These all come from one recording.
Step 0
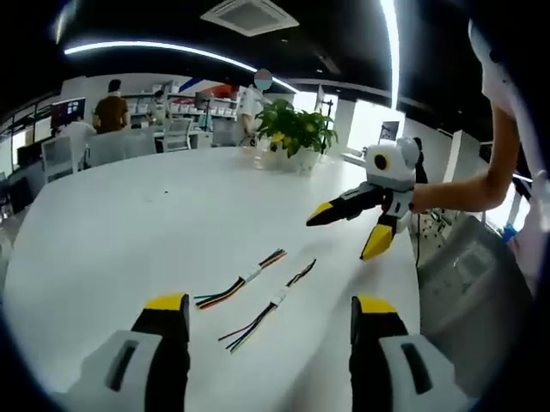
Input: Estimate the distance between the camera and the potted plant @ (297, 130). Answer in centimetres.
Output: Roughly 72 cm from the viewpoint.
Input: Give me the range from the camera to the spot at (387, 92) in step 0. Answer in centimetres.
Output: Around 325 cm.
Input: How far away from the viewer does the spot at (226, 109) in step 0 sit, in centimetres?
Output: Roughly 509 cm.
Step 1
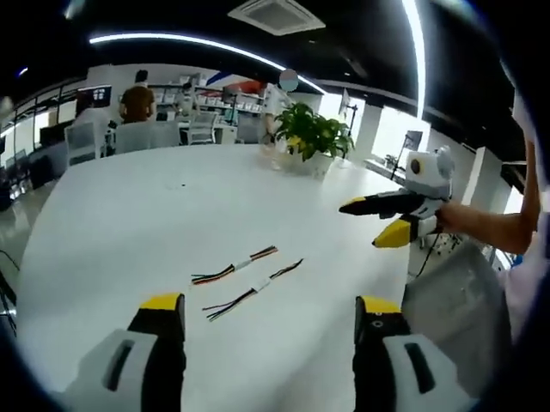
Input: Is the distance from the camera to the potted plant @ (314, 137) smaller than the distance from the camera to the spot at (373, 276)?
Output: nope
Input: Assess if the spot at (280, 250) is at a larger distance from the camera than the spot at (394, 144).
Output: nope
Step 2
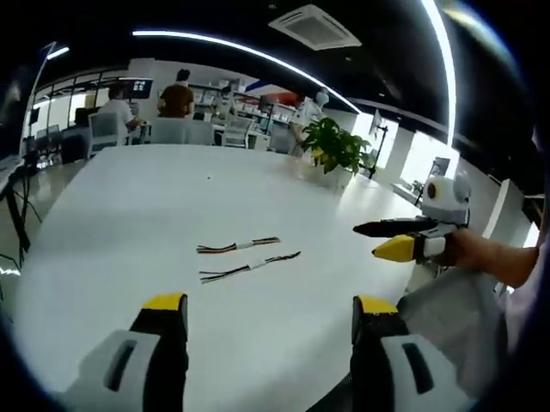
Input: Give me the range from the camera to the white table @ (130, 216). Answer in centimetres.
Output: It's 29 cm away.
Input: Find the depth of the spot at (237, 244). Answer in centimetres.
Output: The depth is 32 cm.
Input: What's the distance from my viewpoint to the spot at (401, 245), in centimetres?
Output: It's 16 cm away.
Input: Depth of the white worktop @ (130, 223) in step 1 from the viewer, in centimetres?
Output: I'd estimate 28 cm.
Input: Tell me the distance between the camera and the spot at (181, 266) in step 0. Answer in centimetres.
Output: It's 22 cm away.
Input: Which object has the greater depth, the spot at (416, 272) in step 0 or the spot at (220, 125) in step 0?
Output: the spot at (220, 125) in step 0
